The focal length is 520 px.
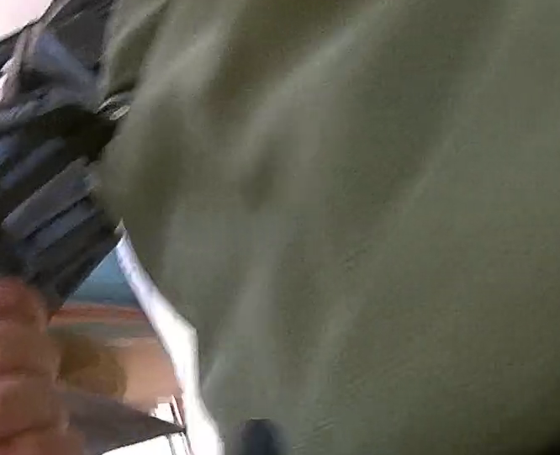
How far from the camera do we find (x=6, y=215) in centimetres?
22.7

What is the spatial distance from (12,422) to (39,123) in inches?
5.12

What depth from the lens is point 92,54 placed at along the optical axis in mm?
847

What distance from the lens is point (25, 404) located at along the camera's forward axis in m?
0.175

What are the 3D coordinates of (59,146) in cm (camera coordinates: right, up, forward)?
(-10.8, 4.2, 23.8)

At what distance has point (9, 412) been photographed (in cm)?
16.9

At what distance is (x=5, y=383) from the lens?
0.571 feet

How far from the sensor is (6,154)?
218mm

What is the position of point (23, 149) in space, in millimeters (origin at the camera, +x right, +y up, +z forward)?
(-122, 40, 224)

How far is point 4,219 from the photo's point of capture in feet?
0.745

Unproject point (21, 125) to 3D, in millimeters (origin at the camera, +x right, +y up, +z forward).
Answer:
(-117, 49, 213)

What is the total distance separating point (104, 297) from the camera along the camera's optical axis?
555 mm

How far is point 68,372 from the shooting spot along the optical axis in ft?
1.875
